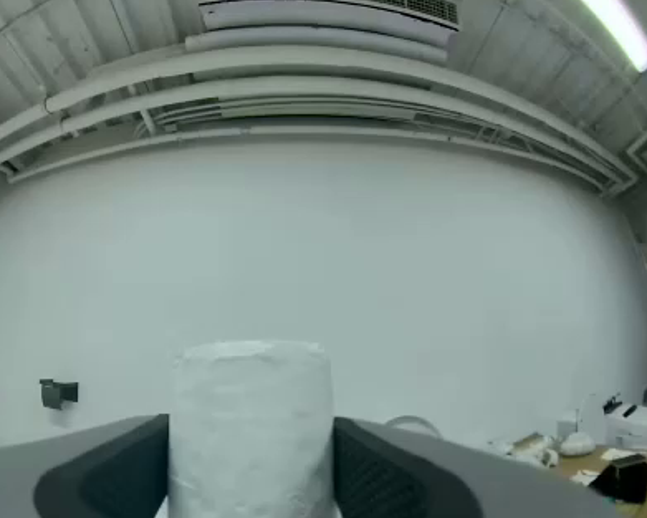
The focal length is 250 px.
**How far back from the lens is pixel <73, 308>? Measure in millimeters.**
874 mm

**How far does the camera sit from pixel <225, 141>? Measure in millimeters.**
1445 mm

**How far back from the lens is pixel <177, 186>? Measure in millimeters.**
1271 mm

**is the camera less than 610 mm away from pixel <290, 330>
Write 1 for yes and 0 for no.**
0

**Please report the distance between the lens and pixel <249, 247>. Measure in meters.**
1.205 m

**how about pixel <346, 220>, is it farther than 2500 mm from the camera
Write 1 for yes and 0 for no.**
0

